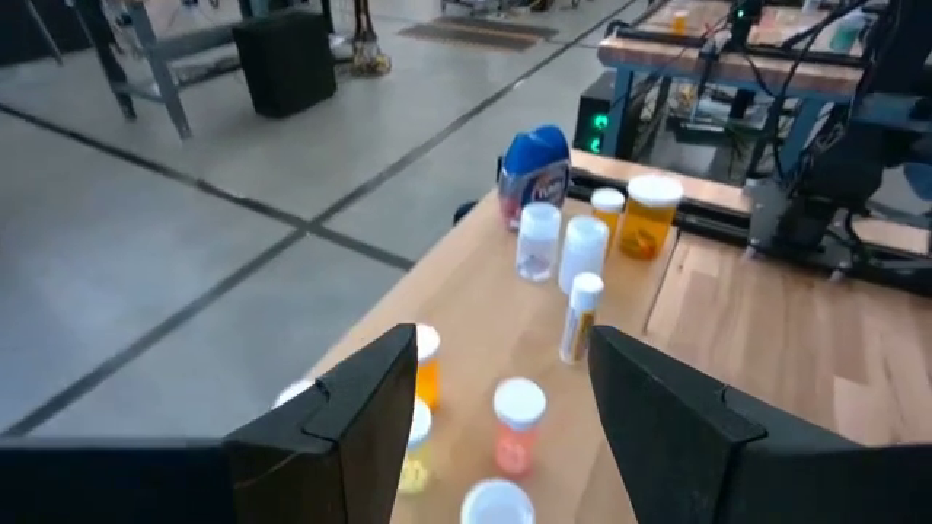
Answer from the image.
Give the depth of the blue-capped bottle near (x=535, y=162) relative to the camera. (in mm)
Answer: Roughly 420 mm
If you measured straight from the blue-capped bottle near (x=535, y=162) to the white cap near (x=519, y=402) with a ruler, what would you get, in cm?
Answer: Roughly 24.6 cm
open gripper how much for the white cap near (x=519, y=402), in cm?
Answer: Roughly 2.6 cm
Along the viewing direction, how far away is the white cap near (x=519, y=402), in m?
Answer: Roughly 0.238 m
